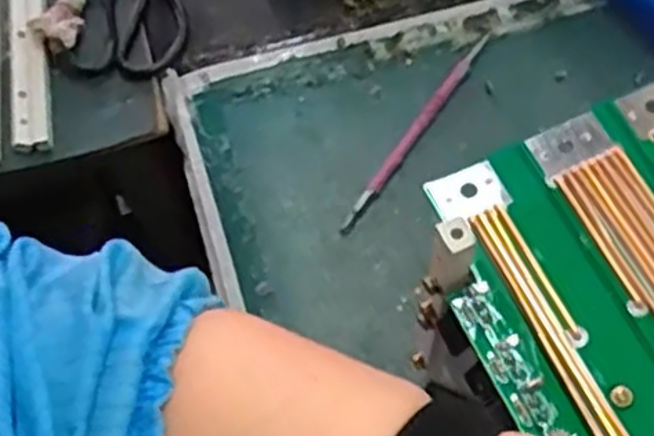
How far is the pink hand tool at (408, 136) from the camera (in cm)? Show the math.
Edge pixels: (488, 33), (340, 233)
Real size across the line of sight ≈ 17.3 cm
Size in pixels = √((488 - 340)² + (233 - 33)²) = 249 px
Focal length ≈ 850 px
Distance = focal length × real size / size in pixels = 850 × 17.3 / 249 = 59.1 cm
